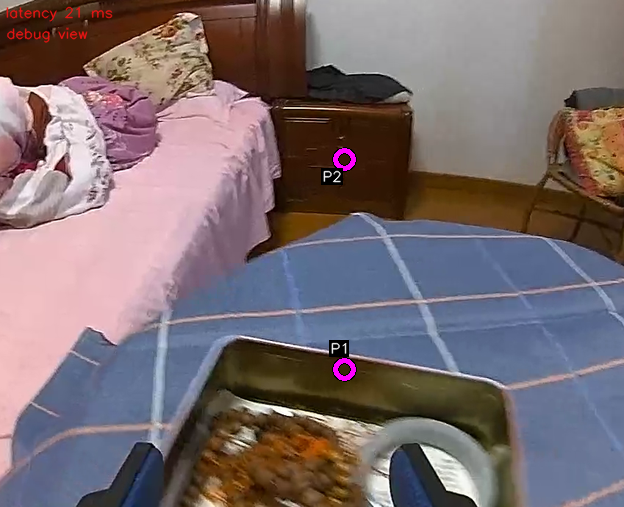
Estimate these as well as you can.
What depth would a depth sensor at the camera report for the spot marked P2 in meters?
1.74 metres
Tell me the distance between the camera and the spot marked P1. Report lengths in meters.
0.22 metres
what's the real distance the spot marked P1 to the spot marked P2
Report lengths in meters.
1.58 metres
